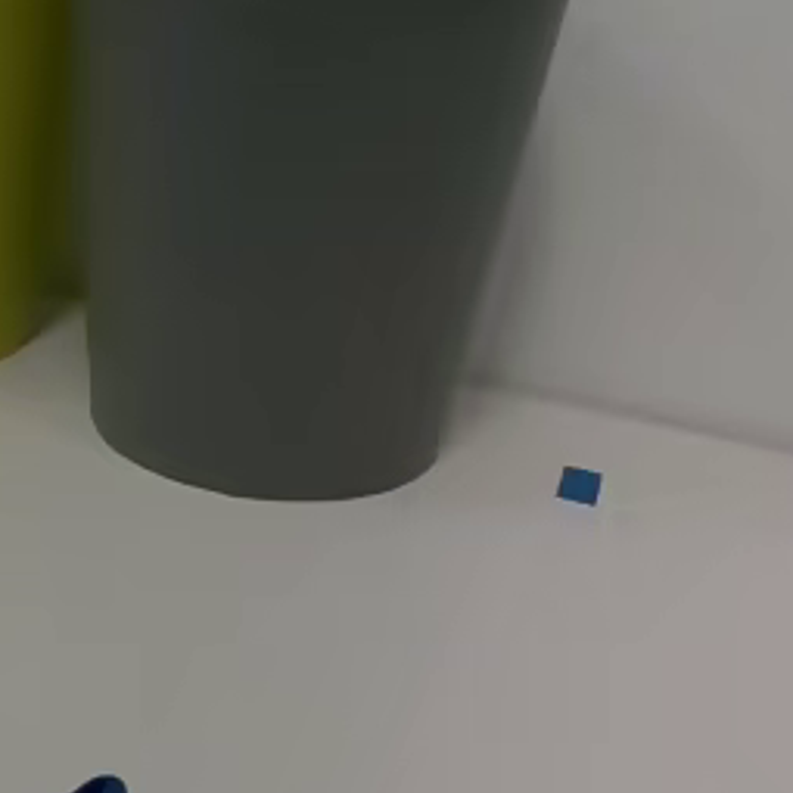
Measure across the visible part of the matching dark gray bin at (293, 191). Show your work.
Actual size ≈ 16.4 cm
Edges: (79, 158), (493, 246)
Size in pixels = √((493 − 79)² + (246 − 158)²) = 423 px
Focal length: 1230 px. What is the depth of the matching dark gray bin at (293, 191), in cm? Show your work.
Depth = focal length × actual size / size in pixels = 1230 × 16.4 / 423 = 47.7 cm
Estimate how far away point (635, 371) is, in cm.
67.8
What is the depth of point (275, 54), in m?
0.41
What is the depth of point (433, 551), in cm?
49.2
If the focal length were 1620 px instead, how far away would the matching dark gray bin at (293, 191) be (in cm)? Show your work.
Depth = focal length × actual size / size in pixels = 1620 × 16.4 / 423 = 62.8 cm
